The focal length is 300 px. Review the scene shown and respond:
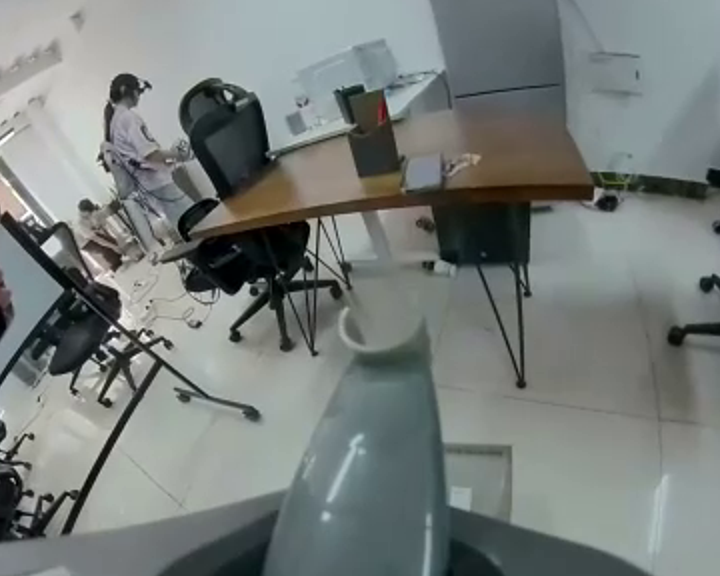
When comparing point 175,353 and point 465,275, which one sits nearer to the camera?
point 465,275

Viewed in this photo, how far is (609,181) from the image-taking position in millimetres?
1551

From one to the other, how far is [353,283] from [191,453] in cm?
117.3

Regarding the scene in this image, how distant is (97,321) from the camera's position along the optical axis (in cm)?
141.9

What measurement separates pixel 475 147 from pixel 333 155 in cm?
44.3

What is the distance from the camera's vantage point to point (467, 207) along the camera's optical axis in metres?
1.278

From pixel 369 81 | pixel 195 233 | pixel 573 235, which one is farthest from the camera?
pixel 573 235

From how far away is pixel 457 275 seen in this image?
4.755 ft

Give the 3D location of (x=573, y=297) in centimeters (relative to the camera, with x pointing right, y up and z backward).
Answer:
(90.0, -1.3, -114.5)

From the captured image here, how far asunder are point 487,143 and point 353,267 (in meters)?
1.190

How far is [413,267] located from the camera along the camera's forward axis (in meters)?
1.592

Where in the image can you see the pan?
[485, 477]

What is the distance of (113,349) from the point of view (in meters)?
1.593

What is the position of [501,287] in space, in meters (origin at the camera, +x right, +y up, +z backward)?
(0.628, 0.016, -1.295)

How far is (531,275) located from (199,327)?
193.1 cm

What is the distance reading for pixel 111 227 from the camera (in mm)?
3542

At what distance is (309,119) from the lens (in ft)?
3.945

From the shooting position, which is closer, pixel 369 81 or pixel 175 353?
pixel 369 81
